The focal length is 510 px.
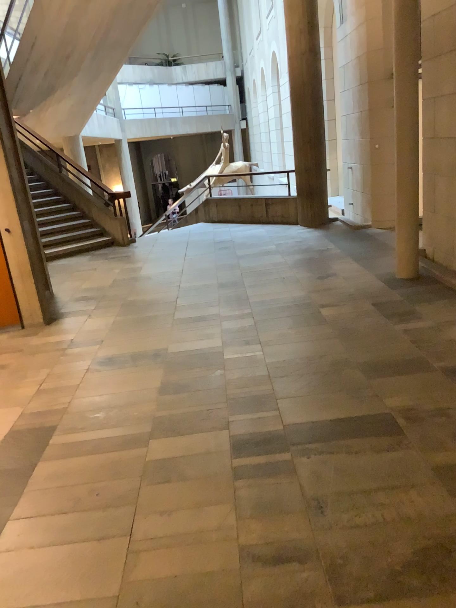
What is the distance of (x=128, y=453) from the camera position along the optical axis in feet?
9.00

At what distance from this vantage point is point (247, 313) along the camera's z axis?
4.71 m

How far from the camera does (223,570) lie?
191cm

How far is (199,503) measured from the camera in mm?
2281

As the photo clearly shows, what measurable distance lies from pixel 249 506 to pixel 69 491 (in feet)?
2.99

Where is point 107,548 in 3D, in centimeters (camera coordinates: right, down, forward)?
(-49, 103, 208)

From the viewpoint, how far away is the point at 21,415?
10.8 ft

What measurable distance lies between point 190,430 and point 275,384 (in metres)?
0.70

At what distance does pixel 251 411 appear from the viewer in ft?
9.92

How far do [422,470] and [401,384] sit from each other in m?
0.84

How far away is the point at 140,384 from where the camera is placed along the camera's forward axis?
3.56 meters

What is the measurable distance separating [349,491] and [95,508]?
45.7 inches

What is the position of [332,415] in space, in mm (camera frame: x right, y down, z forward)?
(597, 669, 2861)

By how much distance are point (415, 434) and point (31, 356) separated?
10.5 ft

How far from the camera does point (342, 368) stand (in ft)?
11.2

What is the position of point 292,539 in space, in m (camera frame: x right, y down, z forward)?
(0.26, 0.96, 2.02)

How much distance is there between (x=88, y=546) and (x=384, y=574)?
1184mm

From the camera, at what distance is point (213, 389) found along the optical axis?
3357 millimetres
